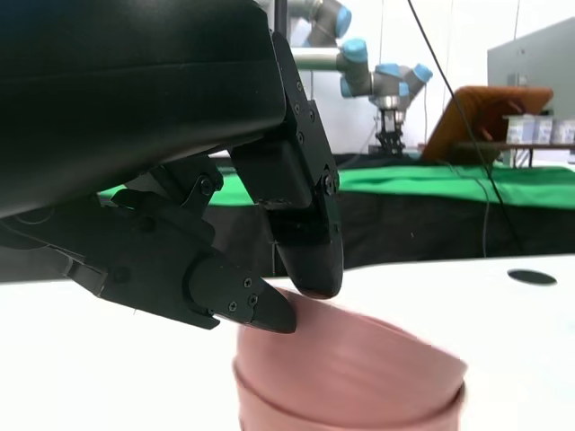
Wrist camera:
What is the distance between the point at (x=545, y=347) and the top bowl located at (x=360, y=358), measured point to point?
=> 0.31 meters
Is the point at (x=144, y=98) less than 0.03 meters out from the lens? Yes or no?
=> No
What's the camera depth reading for the top bowl located at (x=360, y=358)?
=> 0.13 meters
Find the real distance, not the image one, between the point at (x=144, y=98) and the point at (x=29, y=327).
=> 0.43 meters
